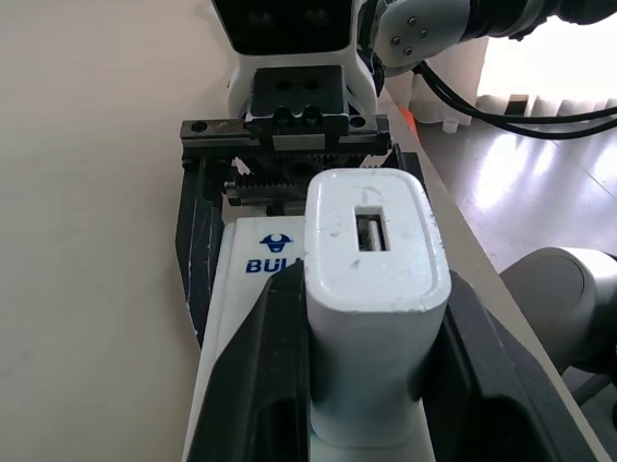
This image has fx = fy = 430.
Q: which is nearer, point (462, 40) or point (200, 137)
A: point (200, 137)
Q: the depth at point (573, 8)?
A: about 246 mm
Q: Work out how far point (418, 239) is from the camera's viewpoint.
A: about 75 mm
